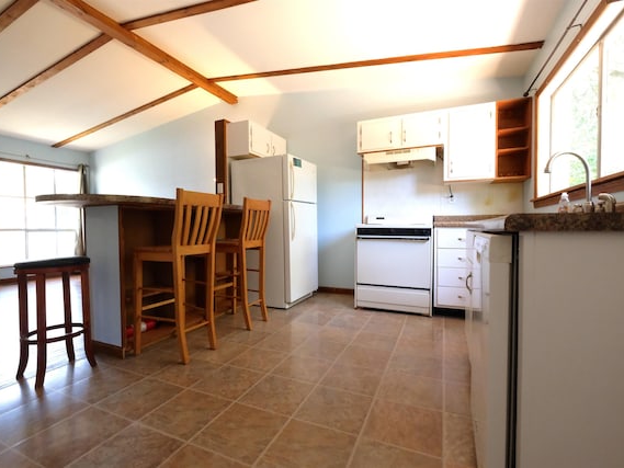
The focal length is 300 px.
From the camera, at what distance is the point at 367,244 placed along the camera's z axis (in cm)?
312

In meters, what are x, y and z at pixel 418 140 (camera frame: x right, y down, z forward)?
(1.08, -0.95, 3.14)

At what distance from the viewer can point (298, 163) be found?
325cm

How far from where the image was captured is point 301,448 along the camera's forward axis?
118 cm

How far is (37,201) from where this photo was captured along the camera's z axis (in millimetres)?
1670

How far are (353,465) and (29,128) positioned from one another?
691cm

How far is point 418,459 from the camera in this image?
1141mm

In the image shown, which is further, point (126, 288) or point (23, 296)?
point (126, 288)

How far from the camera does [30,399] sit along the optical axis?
1.47 m

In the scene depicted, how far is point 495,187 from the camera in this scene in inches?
129

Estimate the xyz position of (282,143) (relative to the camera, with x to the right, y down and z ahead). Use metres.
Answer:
(-0.41, -1.22, 4.05)

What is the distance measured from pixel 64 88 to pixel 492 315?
5.54 metres

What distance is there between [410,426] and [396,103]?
335 centimetres

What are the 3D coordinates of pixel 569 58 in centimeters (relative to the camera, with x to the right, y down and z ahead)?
(178, -122, 218)

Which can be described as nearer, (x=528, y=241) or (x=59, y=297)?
(x=528, y=241)

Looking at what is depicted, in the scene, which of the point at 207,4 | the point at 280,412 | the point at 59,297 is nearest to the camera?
the point at 280,412

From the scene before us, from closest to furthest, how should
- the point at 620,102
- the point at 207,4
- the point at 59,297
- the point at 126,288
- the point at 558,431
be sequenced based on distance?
the point at 558,431
the point at 620,102
the point at 126,288
the point at 207,4
the point at 59,297

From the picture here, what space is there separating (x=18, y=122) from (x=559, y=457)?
7086 mm

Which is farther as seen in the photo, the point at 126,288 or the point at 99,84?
the point at 99,84

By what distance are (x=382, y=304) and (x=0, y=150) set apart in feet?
22.5

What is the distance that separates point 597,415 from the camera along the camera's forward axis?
2.09 feet

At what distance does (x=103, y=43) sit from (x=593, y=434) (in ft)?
15.2

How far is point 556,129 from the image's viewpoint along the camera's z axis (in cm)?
260
